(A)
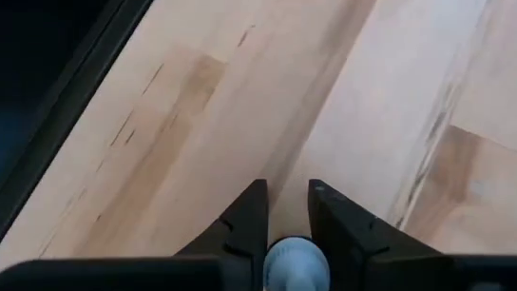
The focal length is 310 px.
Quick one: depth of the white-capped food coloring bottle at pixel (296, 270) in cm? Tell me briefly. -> 8 centimeters from the camera.
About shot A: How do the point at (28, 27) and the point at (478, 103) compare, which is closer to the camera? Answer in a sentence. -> The nearer one is the point at (478, 103).
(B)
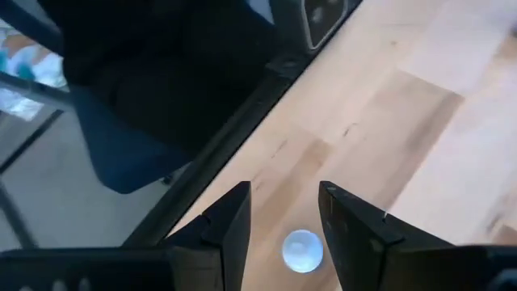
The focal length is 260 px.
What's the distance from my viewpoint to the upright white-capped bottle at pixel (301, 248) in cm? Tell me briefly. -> Around 14 centimeters.
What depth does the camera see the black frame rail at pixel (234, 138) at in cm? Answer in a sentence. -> I'd say 18 centimeters.
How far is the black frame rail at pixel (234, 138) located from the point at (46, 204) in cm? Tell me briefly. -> Around 128 centimeters.
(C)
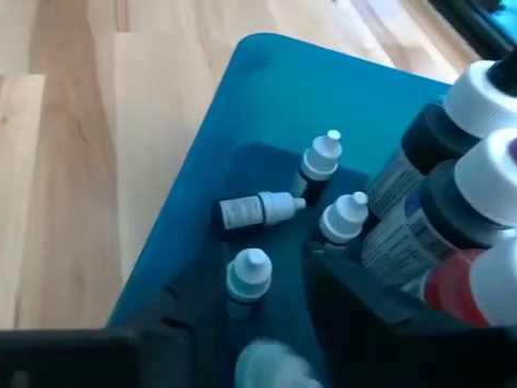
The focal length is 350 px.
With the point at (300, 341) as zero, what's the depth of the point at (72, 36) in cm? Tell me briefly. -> 9 centimeters behind.
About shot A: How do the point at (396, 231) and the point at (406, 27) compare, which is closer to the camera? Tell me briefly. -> The point at (396, 231), it seems.
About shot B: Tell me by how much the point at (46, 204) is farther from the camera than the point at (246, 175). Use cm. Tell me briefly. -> 91 centimeters farther.
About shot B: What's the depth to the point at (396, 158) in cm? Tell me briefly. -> Close to 15 centimeters.
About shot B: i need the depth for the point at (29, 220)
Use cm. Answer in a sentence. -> I'd estimate 107 centimeters.
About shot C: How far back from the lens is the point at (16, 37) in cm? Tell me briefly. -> Close to 23 centimeters.
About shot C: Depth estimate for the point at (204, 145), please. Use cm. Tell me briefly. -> About 14 centimeters from the camera.
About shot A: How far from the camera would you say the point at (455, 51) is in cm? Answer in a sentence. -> That's 12 centimeters.
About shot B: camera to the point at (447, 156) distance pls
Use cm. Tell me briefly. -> About 14 centimeters.
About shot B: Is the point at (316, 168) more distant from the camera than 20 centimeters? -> no
